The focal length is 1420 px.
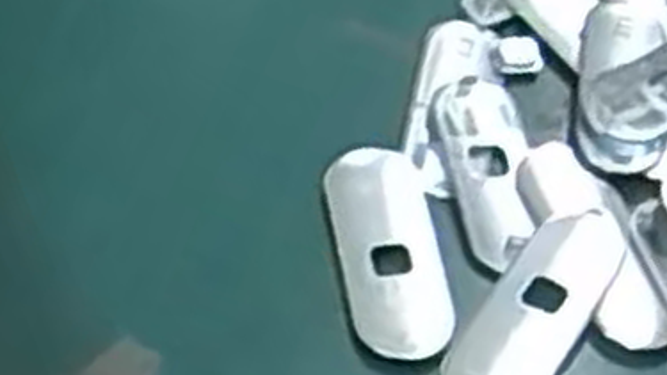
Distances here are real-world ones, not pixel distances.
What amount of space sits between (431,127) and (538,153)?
0.02m

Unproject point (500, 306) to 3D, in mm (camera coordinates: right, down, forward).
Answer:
(32, 23, 270)

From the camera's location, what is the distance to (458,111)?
30.1 cm

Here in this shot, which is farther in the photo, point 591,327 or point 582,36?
point 582,36

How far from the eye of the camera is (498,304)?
27.0 centimetres

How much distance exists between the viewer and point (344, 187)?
288mm

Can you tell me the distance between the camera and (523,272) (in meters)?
0.27

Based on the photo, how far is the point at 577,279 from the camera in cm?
27.1

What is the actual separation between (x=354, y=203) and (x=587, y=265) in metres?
0.05

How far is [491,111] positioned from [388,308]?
57 mm

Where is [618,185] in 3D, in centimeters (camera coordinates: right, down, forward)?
(5.8, 0.0, 29.1)

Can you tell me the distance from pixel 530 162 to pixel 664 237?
32 mm

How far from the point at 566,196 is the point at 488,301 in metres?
0.03

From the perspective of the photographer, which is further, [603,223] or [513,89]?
[513,89]

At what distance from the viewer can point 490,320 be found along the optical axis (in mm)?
268

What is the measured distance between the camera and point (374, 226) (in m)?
0.28

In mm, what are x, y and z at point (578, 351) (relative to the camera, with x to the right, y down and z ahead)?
(46, 31, 266)

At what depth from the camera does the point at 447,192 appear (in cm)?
28.9

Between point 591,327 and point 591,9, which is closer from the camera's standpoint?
point 591,327

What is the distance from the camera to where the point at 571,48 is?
1.027 ft

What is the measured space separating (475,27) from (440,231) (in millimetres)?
57
